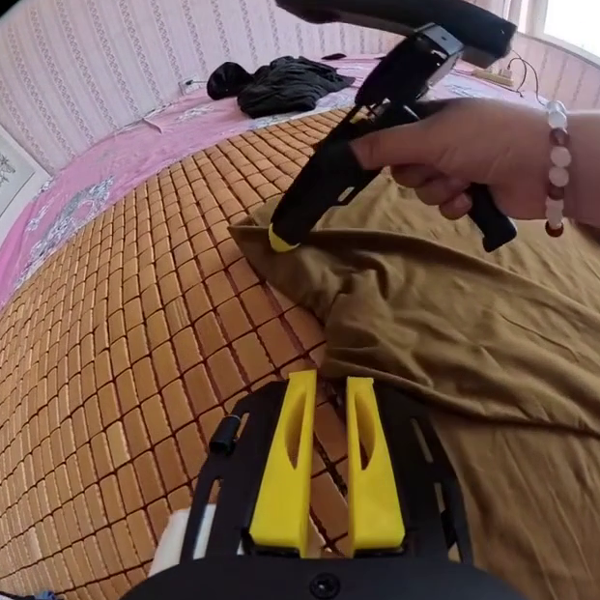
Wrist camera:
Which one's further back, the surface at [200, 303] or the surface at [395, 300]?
surface at [200, 303]
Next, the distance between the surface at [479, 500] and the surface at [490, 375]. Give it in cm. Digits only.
8
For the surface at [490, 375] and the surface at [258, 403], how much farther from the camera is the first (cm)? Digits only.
5
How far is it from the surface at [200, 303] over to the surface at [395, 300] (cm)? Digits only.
16
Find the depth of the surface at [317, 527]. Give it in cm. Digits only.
11
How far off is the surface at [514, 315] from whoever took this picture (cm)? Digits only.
17
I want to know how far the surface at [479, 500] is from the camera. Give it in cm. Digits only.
10
